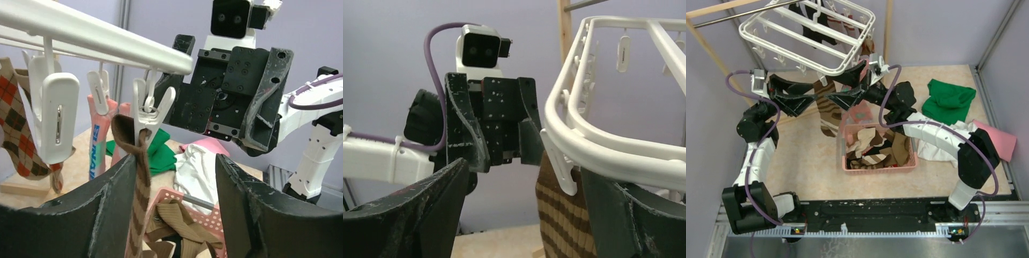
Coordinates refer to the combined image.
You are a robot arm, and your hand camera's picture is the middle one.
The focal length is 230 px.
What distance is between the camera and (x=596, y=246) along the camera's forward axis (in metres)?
0.11

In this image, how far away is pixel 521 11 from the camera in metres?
0.56

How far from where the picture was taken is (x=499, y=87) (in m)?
0.26

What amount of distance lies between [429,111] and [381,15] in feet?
1.33

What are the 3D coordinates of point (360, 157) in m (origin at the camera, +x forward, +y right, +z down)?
(0.315, -0.200, 0.037)

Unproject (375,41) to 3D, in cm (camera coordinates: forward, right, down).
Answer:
(58.3, -33.6, -21.2)

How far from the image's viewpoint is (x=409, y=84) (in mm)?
612

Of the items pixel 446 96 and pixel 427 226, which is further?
pixel 446 96

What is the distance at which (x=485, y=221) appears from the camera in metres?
0.76

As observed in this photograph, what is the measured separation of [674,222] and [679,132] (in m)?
0.76

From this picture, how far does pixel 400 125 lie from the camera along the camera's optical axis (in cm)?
64.6

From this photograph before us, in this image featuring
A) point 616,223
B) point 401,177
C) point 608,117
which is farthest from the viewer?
point 608,117

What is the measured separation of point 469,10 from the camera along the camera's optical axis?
1.827ft

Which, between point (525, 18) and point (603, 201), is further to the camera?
point (525, 18)

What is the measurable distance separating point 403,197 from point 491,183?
64.5cm

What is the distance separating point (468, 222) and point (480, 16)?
2.001ft

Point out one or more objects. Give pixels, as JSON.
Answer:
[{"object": "clipped sock", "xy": [566, 214]}]

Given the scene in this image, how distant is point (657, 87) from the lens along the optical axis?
612 millimetres
